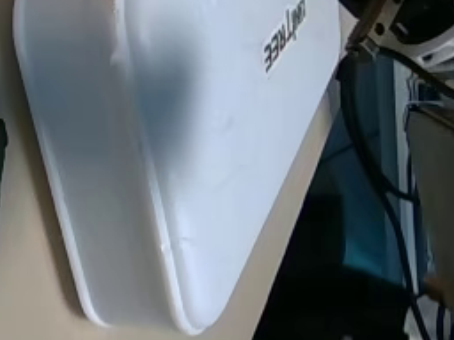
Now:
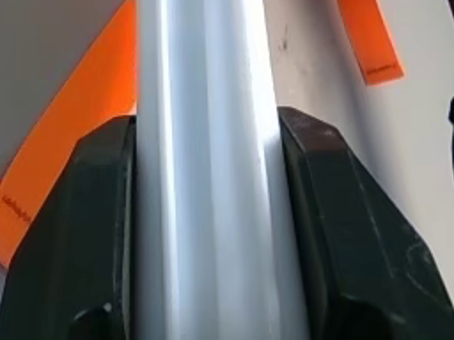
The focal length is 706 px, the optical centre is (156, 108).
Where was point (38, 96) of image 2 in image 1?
out of view
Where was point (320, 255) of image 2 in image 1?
on the gripper
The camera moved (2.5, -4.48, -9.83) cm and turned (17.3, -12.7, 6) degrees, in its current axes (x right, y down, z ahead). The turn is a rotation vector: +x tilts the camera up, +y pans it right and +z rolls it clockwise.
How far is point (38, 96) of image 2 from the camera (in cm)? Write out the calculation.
Same point in image 1: out of view, so can't triangulate
Depth ~ 23.2 cm
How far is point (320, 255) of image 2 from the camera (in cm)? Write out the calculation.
Same point in image 1: it moves with the camera, so can't triangulate
Depth ~ 8.6 cm
